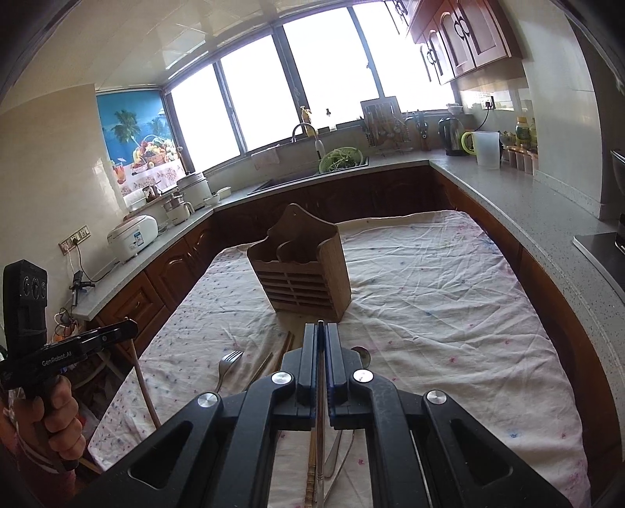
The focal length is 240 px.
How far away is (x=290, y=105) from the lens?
5.677ft

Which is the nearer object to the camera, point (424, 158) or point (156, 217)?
point (424, 158)

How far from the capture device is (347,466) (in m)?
0.190

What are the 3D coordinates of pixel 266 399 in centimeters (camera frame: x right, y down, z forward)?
(-1.6, 4.2, 6.7)

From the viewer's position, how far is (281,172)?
1862 mm

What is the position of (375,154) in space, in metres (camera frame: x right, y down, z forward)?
(0.413, -0.808, 1.538)

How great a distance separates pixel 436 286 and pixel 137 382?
0.627m

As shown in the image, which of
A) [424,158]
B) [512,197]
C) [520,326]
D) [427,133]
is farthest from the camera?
[427,133]

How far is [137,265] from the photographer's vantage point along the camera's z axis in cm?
96.3

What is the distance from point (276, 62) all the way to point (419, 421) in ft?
7.796

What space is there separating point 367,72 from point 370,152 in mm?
770

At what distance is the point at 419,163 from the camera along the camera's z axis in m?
1.130

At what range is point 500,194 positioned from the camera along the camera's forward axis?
0.523 meters

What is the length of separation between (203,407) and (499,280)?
17.76 inches

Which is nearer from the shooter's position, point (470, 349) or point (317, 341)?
point (317, 341)

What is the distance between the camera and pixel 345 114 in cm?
166.7

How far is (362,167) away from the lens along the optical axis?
4.186ft
